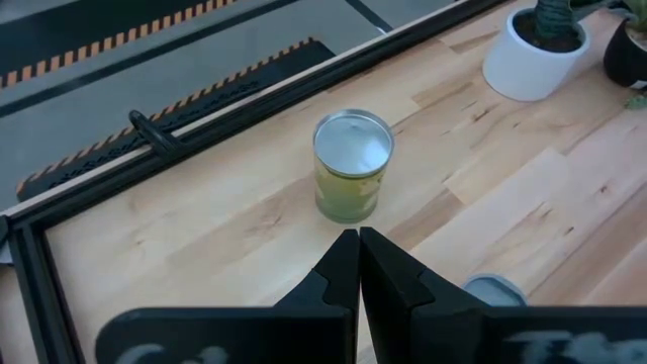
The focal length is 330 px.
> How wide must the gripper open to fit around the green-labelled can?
5.7 cm
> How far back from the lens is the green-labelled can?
27.6 cm
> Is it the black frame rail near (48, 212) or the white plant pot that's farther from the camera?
the white plant pot
